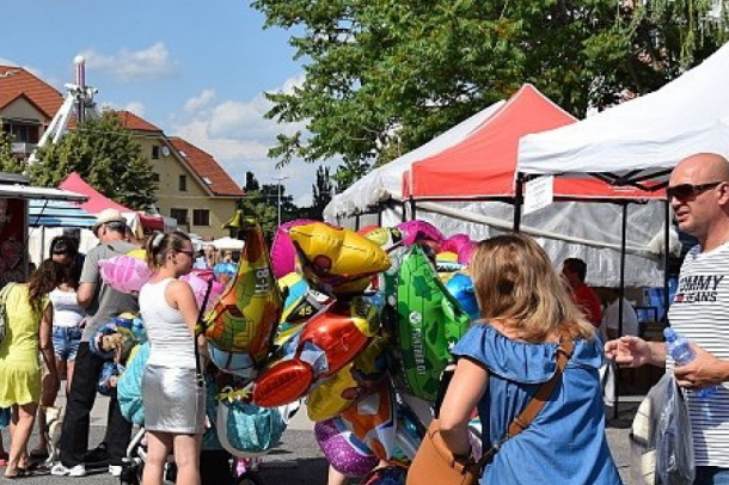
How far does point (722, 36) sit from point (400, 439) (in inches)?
636

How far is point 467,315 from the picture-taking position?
6.50m

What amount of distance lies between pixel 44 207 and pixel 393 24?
7.40m

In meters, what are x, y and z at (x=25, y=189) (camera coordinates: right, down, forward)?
(-4.70, -0.74, 18.62)

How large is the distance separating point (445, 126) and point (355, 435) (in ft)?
61.4

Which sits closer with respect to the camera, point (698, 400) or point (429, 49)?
point (698, 400)

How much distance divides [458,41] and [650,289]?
564 centimetres

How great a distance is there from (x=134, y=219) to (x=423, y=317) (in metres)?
6.11

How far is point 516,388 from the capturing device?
156 inches

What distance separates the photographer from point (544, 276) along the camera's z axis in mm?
4109

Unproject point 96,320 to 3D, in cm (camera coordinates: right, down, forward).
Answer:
(-193, 56, 966)

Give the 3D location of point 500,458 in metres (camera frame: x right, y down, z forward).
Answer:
(0.40, 0.64, 3.99)

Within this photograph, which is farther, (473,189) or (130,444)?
(473,189)

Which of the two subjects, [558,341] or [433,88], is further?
[433,88]

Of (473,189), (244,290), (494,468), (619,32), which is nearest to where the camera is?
(494,468)

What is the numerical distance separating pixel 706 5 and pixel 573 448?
18.6 m

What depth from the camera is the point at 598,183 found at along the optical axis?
13142 mm

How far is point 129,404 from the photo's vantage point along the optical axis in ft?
26.8

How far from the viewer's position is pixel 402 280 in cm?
650

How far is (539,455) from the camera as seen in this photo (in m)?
3.93

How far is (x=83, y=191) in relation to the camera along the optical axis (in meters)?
29.8

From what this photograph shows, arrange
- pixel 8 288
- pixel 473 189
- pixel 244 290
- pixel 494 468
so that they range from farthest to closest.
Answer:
pixel 473 189
pixel 8 288
pixel 244 290
pixel 494 468

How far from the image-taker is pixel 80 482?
947cm
